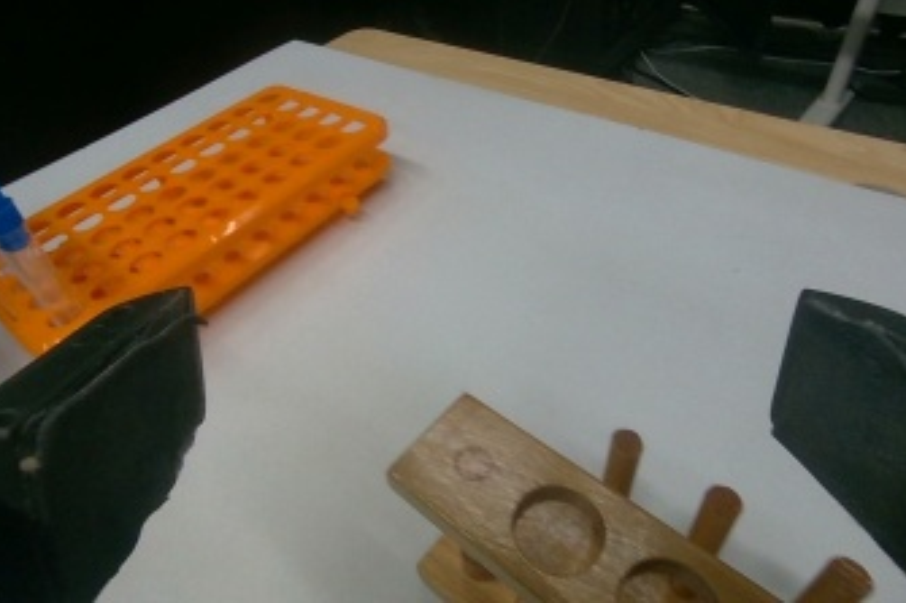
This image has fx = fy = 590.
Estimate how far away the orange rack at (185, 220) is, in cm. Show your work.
Real size ≈ 24.0 cm
Edges: (7, 324), (381, 119)
Apparent size = sqrt((381 - 7)^2 + (324 - 119)^2) = 426 px
Depth = focal length * real size / apparent size = 590 * 24.0 / 426 = 33.2 cm
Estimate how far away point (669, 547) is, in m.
0.140
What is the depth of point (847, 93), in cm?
152.8
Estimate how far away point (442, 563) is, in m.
0.211
